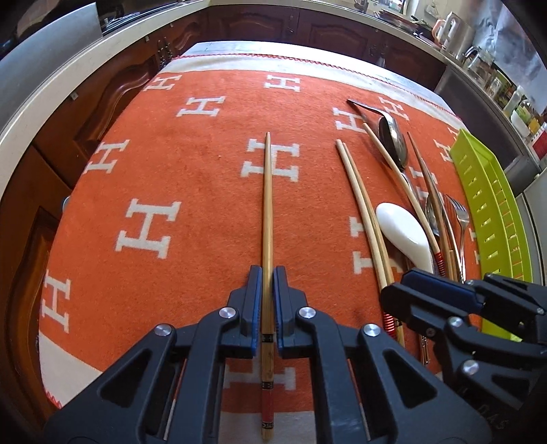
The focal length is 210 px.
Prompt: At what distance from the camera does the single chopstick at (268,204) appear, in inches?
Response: It's 5.9 inches away.

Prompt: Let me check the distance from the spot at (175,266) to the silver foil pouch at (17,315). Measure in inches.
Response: I'd need a view that shows the silver foil pouch, and this one doesn't.

